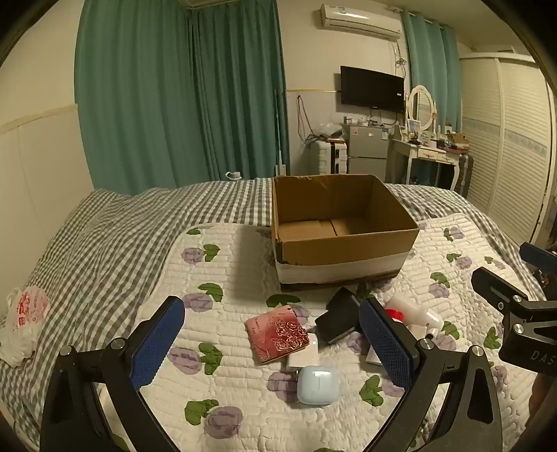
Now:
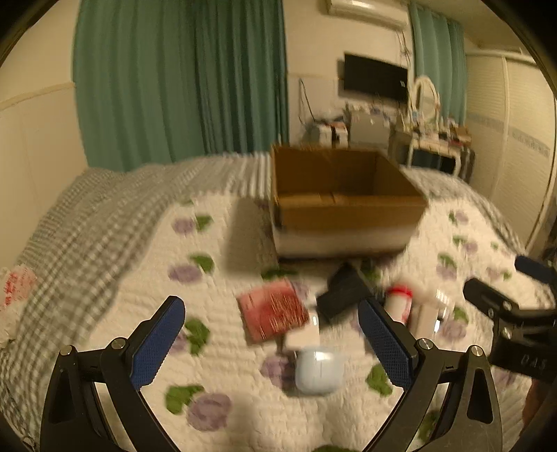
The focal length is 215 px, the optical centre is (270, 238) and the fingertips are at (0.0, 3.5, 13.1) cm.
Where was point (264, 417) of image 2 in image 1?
[271, 425]
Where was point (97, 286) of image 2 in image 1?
[115, 312]
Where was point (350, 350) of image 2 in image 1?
[346, 366]
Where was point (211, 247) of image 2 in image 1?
[219, 275]
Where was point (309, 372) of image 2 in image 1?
[309, 386]
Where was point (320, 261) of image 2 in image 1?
[319, 287]
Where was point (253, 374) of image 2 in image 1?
[260, 389]
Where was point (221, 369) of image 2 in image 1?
[232, 385]
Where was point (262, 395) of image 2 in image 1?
[269, 406]
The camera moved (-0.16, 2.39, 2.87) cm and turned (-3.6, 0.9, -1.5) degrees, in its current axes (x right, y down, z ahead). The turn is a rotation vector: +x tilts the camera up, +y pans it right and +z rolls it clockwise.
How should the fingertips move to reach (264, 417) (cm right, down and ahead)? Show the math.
In image 1: (271, 425)
Lens distortion: too large to triangulate
Depth ≈ 14.1 cm
Right of the camera ≈ -0.5 cm
Down from the camera ≈ 15.9 cm
From the fingertips = (right, down, depth) - fingertips = (-0.5, 15.9, 14.1) - (0.0, 3.5, 13.1) = (-0.5, 12.4, 1.0) cm
Between the fingers? no
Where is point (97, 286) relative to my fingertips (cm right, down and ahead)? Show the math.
In image 1: (115, 312)
Lens distortion: too large to triangulate
Depth ≈ 20.1 cm
Right of the camera ≈ -21.9 cm
Down from the camera ≈ 6.1 cm
From the fingertips = (right, down, depth) - fingertips = (-21.9, 6.1, 20.1) - (0.0, 3.5, 13.1) = (-21.9, 2.6, 7.0) cm
Between the fingers? no
